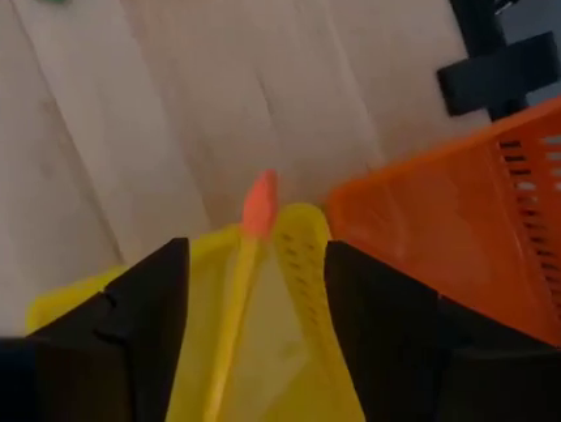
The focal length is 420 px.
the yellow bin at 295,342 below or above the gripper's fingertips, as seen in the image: Below.
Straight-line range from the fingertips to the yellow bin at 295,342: 12 centimetres.
